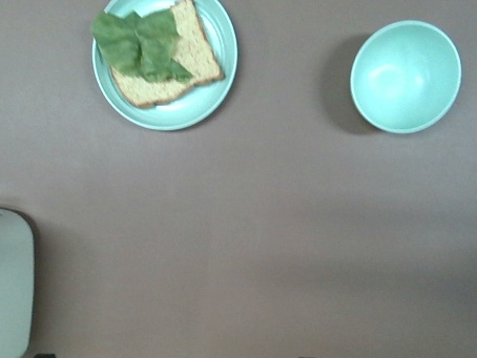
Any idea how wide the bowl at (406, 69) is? Around 0.135 metres across.
